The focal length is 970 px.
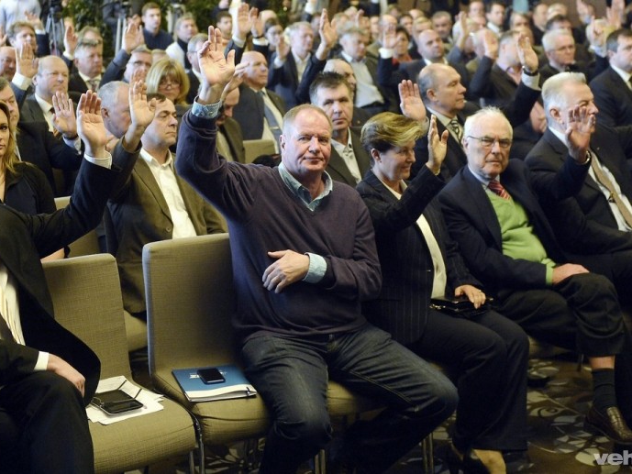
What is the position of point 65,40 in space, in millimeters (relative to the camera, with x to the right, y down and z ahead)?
(-1777, -1393, 6800)

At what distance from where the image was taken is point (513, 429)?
126 inches

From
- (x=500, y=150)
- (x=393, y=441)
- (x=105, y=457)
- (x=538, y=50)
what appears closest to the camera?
(x=105, y=457)

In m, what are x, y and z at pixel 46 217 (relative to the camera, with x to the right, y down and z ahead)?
(-0.81, -0.06, 2.87)

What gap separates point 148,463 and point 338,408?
0.64m

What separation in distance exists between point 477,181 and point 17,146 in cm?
199

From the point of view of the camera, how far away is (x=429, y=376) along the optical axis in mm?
2971

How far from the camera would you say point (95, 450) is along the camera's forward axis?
2.48 m

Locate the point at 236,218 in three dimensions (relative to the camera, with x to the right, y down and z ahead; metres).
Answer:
(-0.25, -0.06, 2.98)

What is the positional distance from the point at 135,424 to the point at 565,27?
7.05m

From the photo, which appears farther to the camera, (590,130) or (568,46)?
(568,46)

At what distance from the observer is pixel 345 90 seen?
14.9 ft

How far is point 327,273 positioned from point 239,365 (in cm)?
43

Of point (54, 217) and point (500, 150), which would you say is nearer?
point (54, 217)

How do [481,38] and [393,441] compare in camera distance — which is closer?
[393,441]

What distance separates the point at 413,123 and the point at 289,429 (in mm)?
1256

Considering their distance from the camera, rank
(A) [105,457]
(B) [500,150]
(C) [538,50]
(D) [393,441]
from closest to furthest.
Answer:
(A) [105,457] < (D) [393,441] < (B) [500,150] < (C) [538,50]

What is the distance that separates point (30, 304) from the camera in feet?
8.70

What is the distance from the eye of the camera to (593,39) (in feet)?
25.4

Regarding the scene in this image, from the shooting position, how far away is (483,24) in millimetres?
9809

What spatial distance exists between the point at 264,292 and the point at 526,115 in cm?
286

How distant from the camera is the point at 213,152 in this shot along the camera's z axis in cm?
287

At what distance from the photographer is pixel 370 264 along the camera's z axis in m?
3.12
